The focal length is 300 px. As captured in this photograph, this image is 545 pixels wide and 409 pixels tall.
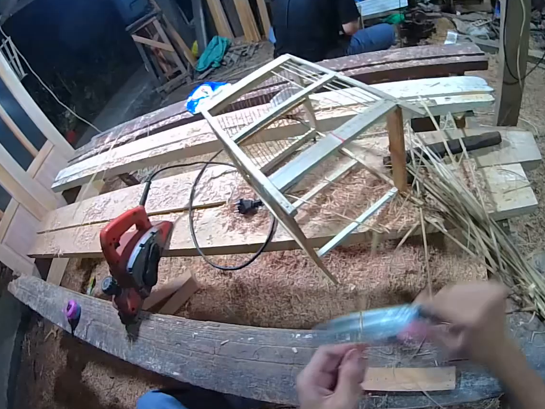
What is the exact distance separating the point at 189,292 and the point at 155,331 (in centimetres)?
50.1

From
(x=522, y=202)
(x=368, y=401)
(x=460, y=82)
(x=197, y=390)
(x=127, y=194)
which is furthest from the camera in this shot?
(x=127, y=194)

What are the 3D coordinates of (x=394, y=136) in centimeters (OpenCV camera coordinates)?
(18.7, -10.6, 42.0)

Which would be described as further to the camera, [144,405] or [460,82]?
[460,82]

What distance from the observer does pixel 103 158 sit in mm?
1144

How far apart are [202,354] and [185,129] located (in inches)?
29.80

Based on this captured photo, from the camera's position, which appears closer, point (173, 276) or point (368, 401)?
point (368, 401)

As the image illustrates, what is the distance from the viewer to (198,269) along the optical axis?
110.2cm

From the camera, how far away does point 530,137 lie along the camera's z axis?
47.4cm

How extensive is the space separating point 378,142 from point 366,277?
46.7 cm

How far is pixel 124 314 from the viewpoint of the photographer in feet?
1.93

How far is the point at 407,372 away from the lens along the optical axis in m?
0.33

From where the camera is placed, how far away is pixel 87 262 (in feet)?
5.47

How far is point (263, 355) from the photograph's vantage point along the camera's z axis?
44.5 cm

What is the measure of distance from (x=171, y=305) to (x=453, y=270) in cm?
103.2

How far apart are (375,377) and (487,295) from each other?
0.20 metres

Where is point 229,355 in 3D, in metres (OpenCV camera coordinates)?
(-0.083, 0.263, 0.466)

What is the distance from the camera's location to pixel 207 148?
93.5 centimetres

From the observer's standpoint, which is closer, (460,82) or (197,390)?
(197,390)

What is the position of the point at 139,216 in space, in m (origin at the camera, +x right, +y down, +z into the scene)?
(-0.320, 0.031, 0.652)

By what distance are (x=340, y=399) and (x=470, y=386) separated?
0.741 ft

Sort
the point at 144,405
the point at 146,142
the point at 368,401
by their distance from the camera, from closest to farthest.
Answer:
the point at 368,401 < the point at 144,405 < the point at 146,142

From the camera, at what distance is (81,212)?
3.274 ft
